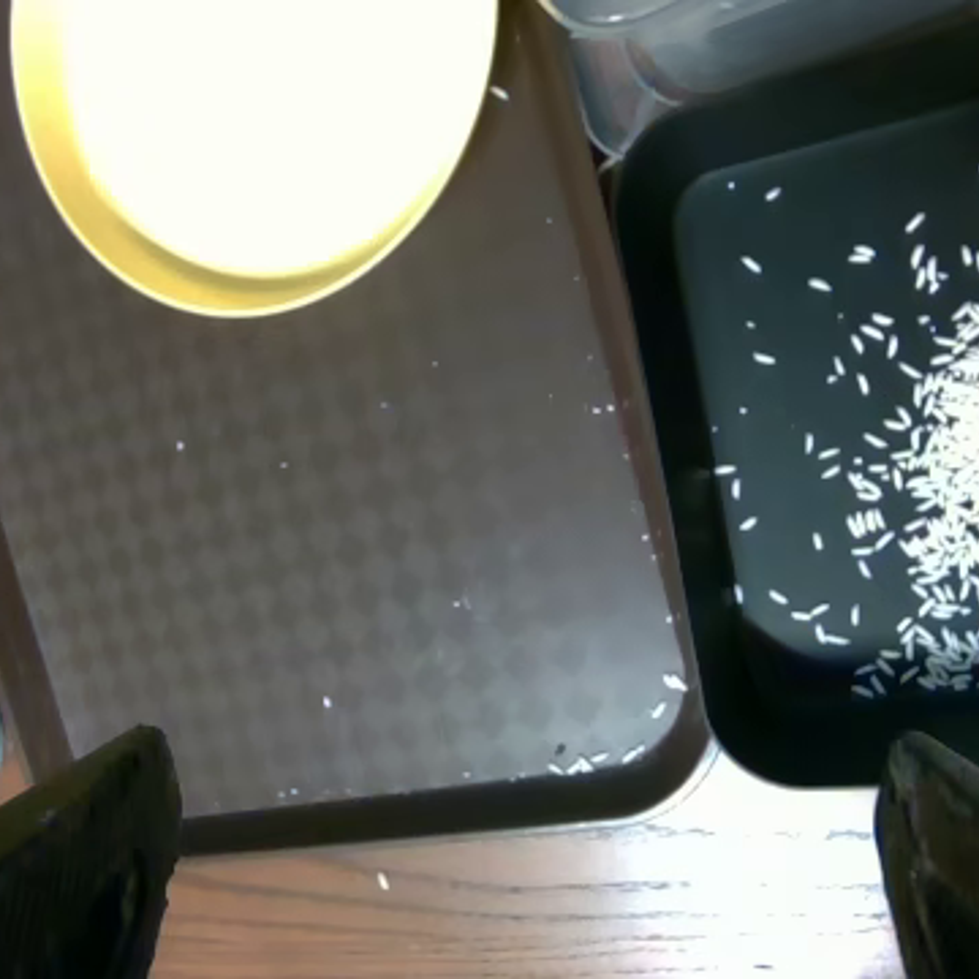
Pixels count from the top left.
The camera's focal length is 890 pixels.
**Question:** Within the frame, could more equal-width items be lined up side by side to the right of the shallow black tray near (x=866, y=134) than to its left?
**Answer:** no

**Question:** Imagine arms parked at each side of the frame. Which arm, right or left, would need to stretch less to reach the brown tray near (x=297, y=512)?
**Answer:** left

